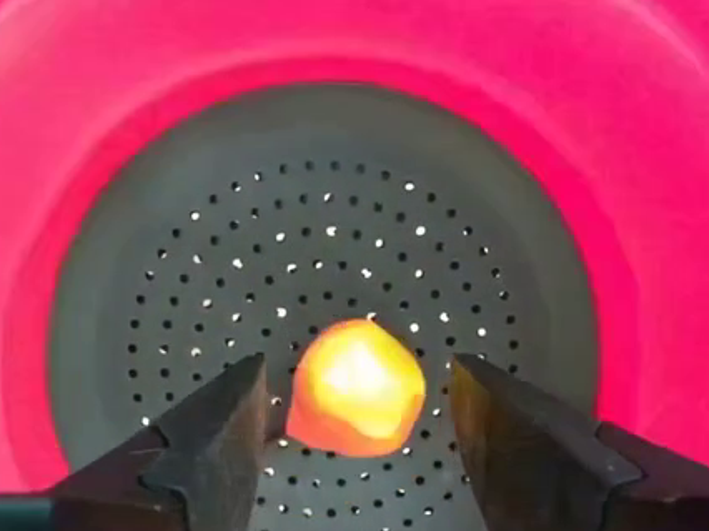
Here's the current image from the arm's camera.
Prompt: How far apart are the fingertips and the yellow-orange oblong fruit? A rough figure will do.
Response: About 12 millimeters straight-line.

